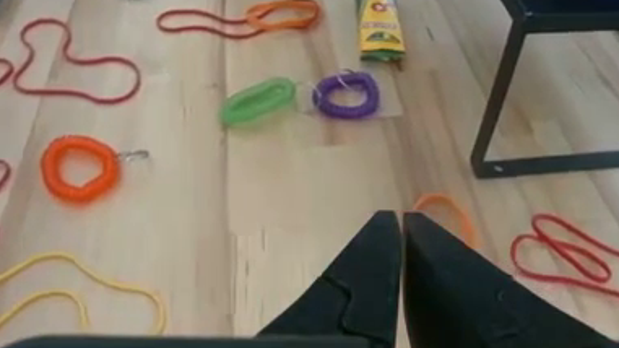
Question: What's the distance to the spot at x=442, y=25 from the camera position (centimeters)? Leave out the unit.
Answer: 47.9

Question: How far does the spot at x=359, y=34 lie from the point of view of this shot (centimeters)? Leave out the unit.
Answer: 45.4

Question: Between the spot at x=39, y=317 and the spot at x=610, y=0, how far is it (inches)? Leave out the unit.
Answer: 13.9

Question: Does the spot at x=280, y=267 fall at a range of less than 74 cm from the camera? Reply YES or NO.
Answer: YES

